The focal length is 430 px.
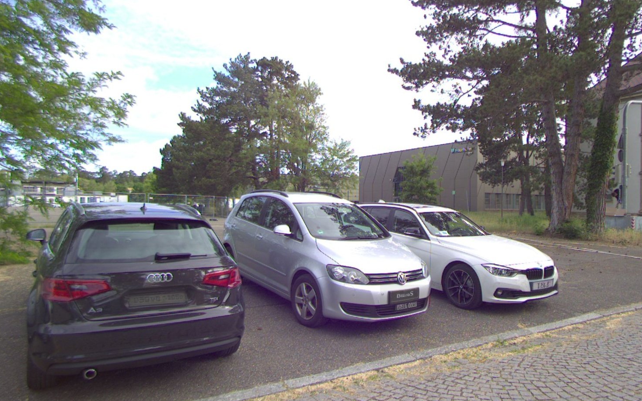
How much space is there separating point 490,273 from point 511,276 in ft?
0.98

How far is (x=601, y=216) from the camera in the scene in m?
20.5

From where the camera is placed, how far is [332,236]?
531 centimetres

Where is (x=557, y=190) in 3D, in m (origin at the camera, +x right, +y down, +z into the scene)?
(10.34, -0.43, 18.59)

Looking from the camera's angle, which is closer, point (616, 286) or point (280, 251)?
point (280, 251)

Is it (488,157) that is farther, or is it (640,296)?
(488,157)

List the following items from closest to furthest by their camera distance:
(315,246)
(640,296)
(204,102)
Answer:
(315,246), (640,296), (204,102)

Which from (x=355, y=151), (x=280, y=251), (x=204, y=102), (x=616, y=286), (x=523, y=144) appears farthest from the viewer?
(x=204, y=102)

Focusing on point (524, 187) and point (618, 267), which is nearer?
point (618, 267)

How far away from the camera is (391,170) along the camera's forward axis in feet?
236

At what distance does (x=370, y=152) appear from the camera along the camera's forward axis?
253ft

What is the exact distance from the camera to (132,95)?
10904 millimetres

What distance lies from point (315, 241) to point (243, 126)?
4399cm

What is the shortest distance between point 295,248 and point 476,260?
2.65 m

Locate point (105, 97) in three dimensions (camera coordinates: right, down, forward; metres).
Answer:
(-5.22, -2.40, 10.57)

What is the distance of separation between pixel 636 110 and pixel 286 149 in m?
34.4

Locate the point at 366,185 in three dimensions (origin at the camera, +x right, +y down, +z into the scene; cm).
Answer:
(828, -261, 7756)

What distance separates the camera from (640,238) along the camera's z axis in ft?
51.4

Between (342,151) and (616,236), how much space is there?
31.7 meters

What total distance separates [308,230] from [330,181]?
42725 mm

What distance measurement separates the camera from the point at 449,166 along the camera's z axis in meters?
60.7

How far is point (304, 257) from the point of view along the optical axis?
5.36 metres

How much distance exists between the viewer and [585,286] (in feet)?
25.0
